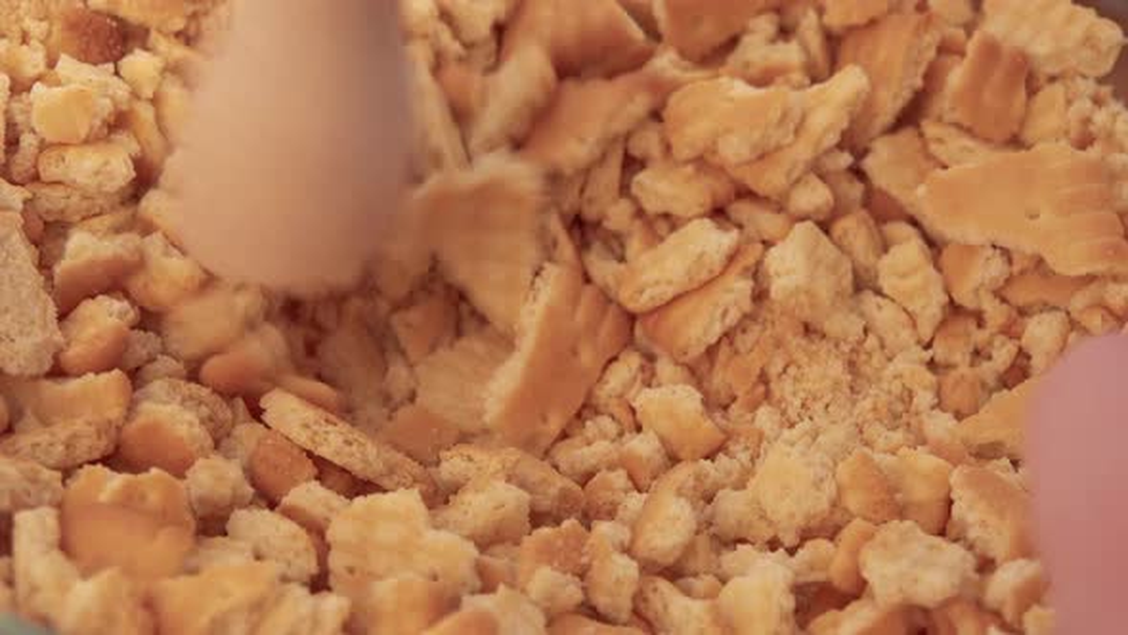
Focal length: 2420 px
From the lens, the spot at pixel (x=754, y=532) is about 30.4 cm away.
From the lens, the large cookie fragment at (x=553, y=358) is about 32.9 cm away.
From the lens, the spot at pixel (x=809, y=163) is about 33.8 cm away.
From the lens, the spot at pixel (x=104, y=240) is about 31.8 cm away.
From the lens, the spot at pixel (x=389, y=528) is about 28.6 cm away.
